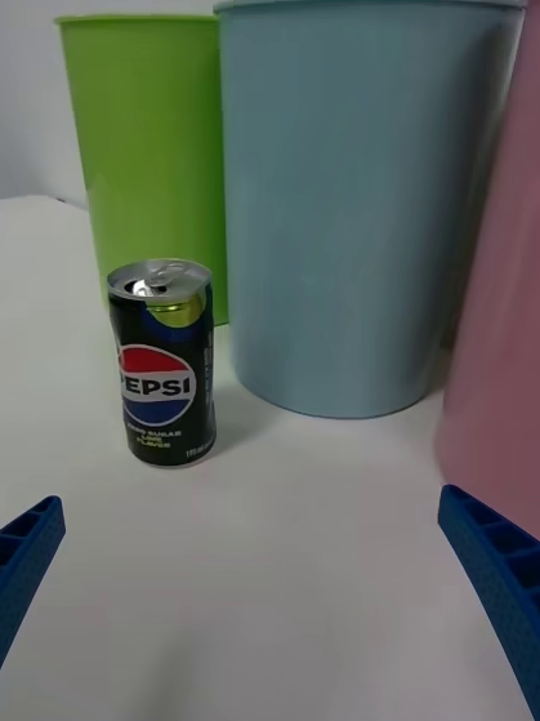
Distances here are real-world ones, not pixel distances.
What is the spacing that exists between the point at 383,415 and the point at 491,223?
144mm

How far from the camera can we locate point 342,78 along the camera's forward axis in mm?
223

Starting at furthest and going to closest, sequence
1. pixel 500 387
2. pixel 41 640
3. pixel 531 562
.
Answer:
1. pixel 500 387
2. pixel 41 640
3. pixel 531 562

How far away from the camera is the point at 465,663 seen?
192 millimetres

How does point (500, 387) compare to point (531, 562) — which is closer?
point (531, 562)

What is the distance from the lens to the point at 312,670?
0.19m

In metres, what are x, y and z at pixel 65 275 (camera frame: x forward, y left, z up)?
(0.525, 0.216, 0.090)

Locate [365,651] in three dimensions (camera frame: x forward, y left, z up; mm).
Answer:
(194, -37, -112)

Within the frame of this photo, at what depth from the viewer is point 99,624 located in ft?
0.65

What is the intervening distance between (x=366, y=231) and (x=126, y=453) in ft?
0.59

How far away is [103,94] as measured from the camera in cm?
33.4

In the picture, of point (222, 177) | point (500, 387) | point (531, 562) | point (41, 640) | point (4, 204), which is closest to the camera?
point (531, 562)

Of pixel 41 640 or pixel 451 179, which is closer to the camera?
pixel 41 640

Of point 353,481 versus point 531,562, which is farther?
point 353,481

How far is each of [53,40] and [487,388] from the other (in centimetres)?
69.7

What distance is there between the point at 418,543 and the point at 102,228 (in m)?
0.32

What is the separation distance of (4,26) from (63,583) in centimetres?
80.7

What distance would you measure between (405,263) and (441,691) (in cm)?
19.3

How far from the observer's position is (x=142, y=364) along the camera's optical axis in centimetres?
24.5

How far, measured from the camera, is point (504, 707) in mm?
179

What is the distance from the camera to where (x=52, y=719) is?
169 mm

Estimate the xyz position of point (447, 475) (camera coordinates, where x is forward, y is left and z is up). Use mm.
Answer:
(276, -96, -62)

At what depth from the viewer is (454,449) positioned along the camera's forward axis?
26.8cm
